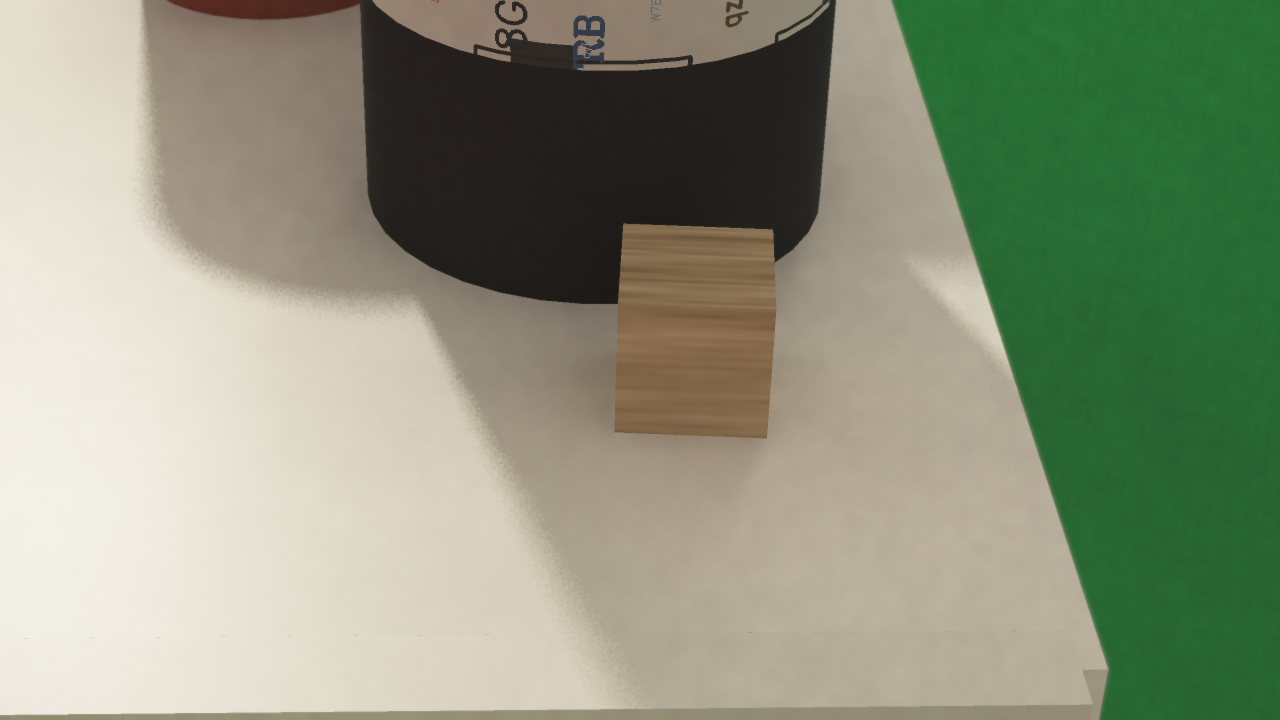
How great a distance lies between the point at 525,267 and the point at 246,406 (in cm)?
5.0

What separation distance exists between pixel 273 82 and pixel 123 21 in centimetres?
3.9

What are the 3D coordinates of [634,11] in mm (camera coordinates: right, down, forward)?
(-1, -50, 329)

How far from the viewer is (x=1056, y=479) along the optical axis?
98.1 centimetres

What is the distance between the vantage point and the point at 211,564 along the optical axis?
11.82 inches

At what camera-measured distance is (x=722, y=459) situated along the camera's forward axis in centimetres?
32.3

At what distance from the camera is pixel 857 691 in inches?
11.13

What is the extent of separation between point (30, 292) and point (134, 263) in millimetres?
17

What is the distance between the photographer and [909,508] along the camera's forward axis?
315 mm

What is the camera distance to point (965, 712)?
0.282 metres

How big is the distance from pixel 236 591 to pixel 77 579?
0.021 meters

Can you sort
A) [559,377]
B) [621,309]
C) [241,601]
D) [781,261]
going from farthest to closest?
[781,261] > [559,377] > [621,309] > [241,601]

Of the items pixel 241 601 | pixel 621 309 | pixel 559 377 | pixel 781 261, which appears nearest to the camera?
pixel 241 601

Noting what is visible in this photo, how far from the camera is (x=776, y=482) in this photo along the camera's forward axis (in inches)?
12.56

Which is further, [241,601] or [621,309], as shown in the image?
[621,309]

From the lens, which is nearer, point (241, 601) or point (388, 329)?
point (241, 601)

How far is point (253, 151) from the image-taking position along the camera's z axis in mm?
394

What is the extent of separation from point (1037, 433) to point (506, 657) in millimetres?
717

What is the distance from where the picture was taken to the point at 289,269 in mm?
362

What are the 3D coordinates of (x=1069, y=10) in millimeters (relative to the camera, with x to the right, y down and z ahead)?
(164, -134, 881)

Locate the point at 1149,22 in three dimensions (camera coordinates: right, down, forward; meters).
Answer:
(0.190, -0.126, 0.858)

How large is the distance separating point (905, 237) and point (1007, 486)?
0.068 meters
